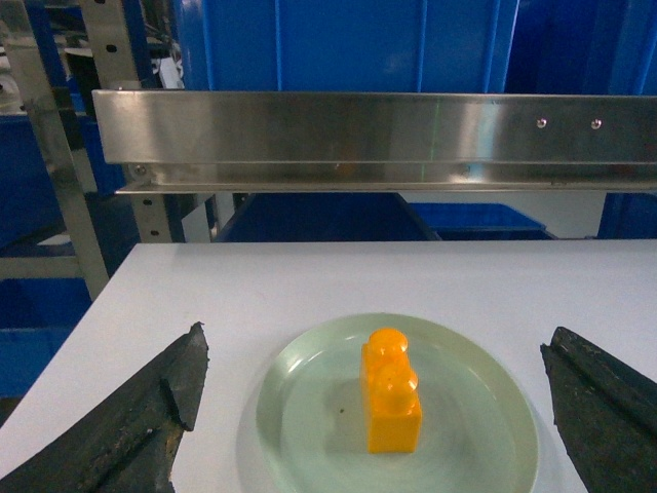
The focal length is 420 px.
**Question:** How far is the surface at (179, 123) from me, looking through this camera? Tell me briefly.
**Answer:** Approximately 15.9 in.

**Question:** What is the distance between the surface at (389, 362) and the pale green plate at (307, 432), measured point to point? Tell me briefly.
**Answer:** 2.9 in

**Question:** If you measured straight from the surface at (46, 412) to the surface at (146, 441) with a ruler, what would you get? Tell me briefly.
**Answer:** 11.4 in

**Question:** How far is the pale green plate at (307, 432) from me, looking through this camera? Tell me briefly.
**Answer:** 10.8 in or so.

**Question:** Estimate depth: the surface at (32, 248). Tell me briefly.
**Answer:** Somewhere near 24.5 in.

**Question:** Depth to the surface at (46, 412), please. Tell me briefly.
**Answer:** Maybe 11.6 in.

